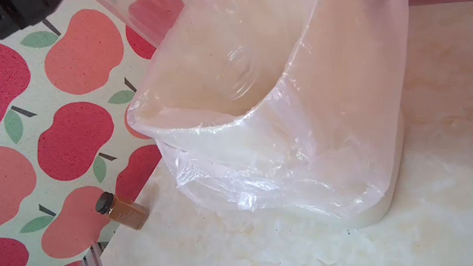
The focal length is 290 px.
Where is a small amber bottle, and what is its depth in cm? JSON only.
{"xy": [124, 212], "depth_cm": 64.2}
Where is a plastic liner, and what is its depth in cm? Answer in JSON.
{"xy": [287, 168], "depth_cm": 20.2}
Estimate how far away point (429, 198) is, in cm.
33.5
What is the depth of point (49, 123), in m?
0.66
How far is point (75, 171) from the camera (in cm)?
71.4
